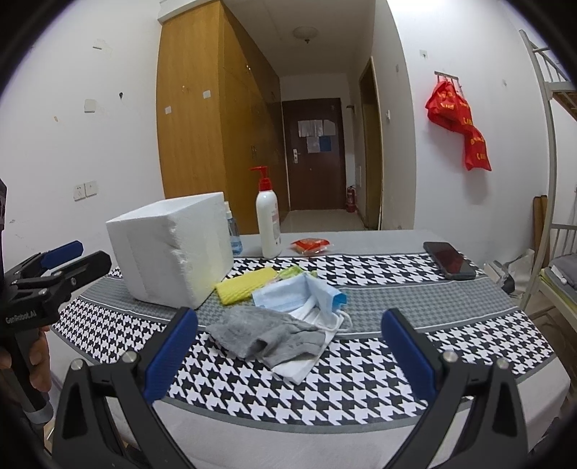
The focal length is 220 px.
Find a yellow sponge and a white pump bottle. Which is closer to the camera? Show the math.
Yellow sponge: pixel (245, 285), depth ~ 36.1 cm
White pump bottle: pixel (269, 226), depth ~ 46.1 cm
Compare the depths: 36.1 < 46.1
Closer to the camera: yellow sponge
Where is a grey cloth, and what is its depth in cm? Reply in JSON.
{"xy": [267, 334], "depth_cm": 23.0}
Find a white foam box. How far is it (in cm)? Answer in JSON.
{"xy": [170, 253], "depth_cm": 28.4}
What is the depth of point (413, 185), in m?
1.22
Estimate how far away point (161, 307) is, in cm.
33.6
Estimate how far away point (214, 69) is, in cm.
114.5
